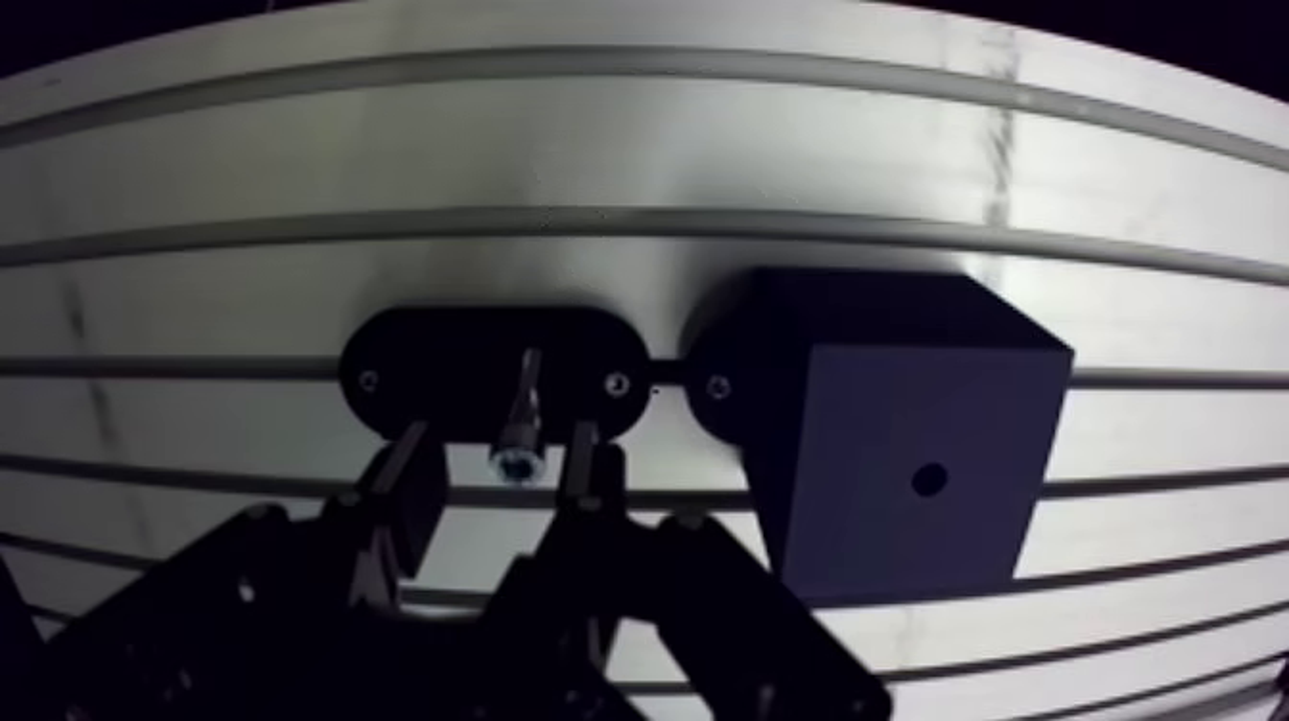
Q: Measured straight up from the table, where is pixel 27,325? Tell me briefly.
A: Measured up from the table, pixel 27,325 is at 0.0 centimetres.
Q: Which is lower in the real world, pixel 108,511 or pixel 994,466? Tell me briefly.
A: Of pixel 108,511 and pixel 994,466, pixel 108,511 is lower.
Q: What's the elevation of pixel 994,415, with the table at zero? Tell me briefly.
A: Measured up from the table, pixel 994,415 is at 7.0 centimetres.
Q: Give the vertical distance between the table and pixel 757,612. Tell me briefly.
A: Relative to the table, the height of pixel 757,612 is 14.2 centimetres.
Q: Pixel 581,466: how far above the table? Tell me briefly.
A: Relative to the table, the height of pixel 581,466 is 9.0 centimetres.
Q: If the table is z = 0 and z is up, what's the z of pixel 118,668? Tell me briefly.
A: Measured up from the table, pixel 118,668 is at 16.2 centimetres.
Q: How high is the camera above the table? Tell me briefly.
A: The lens's height over the table is 22.5 centimetres.
